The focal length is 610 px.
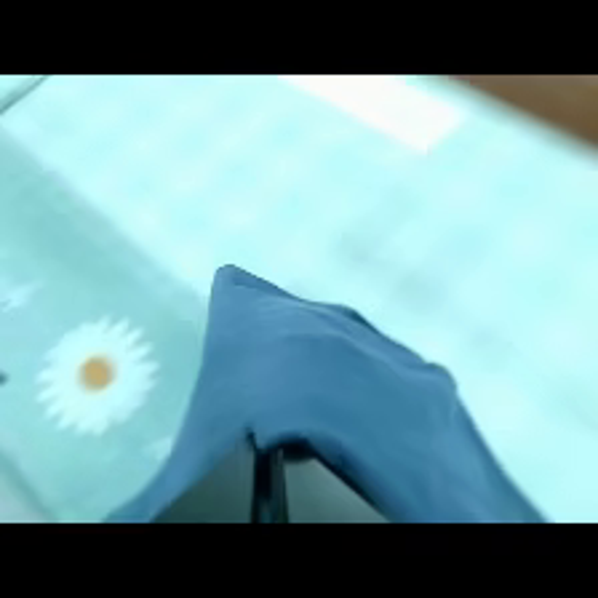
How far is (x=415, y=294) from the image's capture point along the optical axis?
0.542 m

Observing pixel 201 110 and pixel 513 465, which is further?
pixel 201 110

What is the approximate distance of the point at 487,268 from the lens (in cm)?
53.5

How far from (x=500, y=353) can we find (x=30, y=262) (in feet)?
1.591

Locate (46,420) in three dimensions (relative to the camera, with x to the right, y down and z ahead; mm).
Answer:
(-205, 85, 589)

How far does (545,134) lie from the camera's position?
0.564 metres

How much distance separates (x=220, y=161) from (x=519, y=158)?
0.974ft

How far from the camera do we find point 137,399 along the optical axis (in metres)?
0.573

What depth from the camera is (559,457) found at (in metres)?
0.459

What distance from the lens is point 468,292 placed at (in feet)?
1.738

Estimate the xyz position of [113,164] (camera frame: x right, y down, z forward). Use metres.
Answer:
(-0.165, -0.191, 0.693)

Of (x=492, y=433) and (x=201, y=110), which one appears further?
(x=201, y=110)

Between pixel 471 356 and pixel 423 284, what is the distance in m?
0.079

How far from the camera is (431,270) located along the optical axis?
54.8 centimetres

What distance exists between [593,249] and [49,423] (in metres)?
0.512

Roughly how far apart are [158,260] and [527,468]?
39.0 centimetres

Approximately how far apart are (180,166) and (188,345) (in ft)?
0.700

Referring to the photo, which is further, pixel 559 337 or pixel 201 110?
pixel 201 110

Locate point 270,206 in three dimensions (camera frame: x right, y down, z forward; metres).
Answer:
(0.011, -0.127, 0.619)

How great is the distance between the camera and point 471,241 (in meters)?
0.549

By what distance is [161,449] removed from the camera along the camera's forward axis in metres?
0.549
